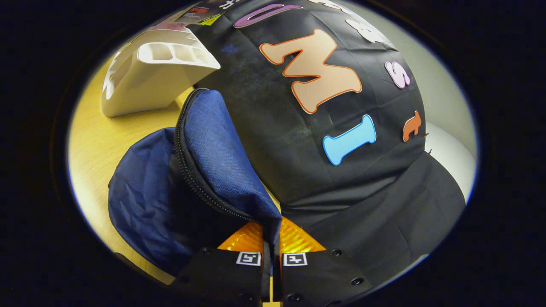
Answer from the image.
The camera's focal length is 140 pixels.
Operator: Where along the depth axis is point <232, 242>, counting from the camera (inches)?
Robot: 3.1 in
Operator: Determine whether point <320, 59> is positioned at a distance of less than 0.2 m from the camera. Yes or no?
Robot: No
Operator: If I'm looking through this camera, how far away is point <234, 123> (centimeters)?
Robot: 54.0 cm
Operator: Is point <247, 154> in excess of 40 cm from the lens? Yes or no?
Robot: Yes
